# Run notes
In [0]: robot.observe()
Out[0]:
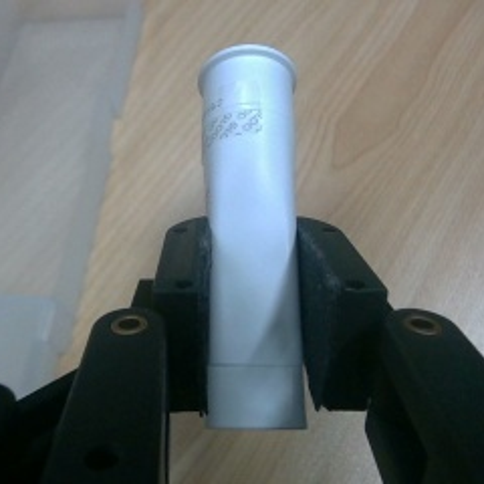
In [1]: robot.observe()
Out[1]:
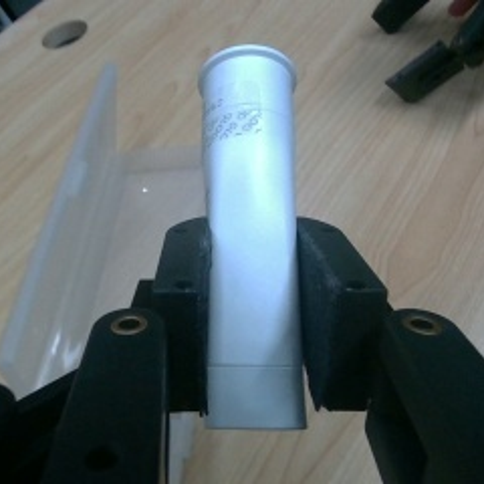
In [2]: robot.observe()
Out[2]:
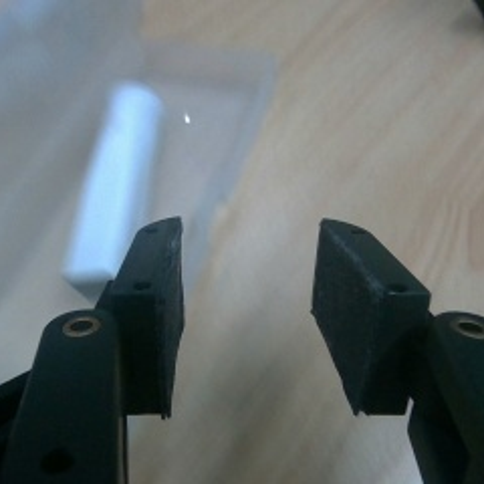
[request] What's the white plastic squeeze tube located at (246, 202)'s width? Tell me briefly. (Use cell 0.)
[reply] The estimated width of the white plastic squeeze tube located at (246, 202) is 0.8 inches.
